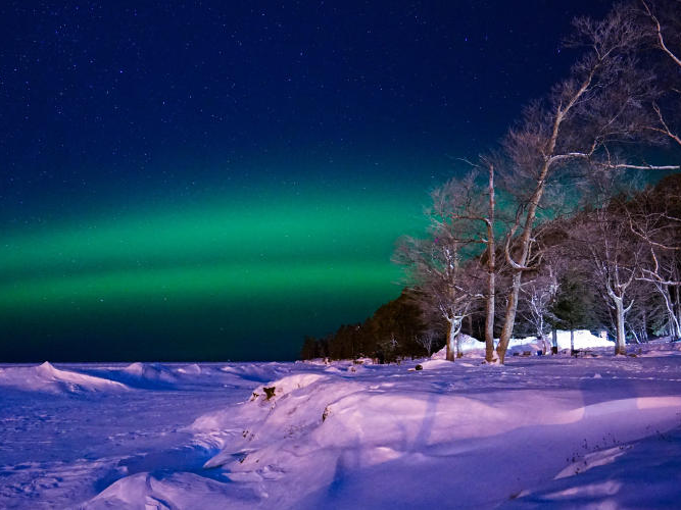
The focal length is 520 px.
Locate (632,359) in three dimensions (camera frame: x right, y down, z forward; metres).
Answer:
(13.40, 4.80, 23.86)

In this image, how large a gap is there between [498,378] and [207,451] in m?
7.77

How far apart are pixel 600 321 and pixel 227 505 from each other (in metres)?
67.9

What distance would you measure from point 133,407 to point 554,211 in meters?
18.3

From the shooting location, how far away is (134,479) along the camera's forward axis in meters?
8.49

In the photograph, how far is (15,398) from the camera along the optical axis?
24635 millimetres

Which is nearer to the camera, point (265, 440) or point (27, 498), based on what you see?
point (27, 498)

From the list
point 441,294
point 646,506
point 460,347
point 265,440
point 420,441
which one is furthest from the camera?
point 460,347

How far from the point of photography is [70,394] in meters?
26.3

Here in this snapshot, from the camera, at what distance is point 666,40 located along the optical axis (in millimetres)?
12238

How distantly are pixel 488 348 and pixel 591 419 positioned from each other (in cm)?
1435

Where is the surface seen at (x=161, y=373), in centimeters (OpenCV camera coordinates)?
(-1229, 819, 3631)

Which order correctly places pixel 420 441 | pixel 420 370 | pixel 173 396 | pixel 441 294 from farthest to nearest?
pixel 441 294, pixel 173 396, pixel 420 370, pixel 420 441

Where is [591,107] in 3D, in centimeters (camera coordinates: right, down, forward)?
(733, -430, 1519)

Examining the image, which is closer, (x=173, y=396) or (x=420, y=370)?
(x=420, y=370)

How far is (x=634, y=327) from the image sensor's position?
62.6 m

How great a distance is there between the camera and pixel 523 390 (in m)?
10.2

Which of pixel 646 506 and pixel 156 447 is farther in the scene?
pixel 156 447

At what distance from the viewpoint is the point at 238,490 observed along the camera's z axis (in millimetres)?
8424

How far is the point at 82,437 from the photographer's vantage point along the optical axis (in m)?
14.6

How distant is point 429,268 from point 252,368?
1833 cm

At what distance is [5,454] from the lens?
1245 centimetres

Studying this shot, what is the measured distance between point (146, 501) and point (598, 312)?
65.3 metres
